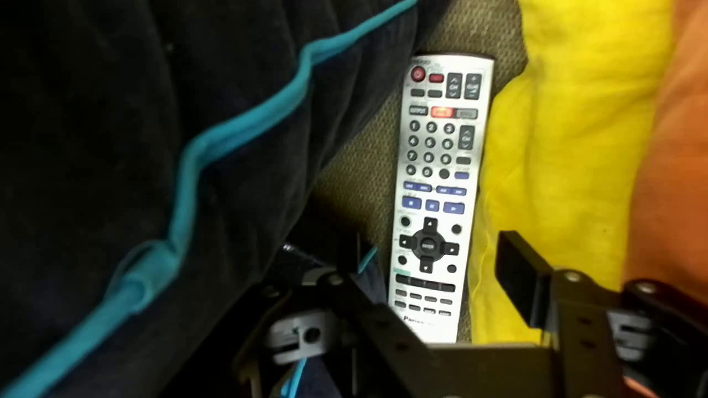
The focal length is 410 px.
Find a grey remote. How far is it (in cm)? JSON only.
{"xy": [434, 193], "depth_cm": 25.6}
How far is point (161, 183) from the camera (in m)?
0.07
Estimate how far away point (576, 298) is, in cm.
11.2
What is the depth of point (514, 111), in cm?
22.5
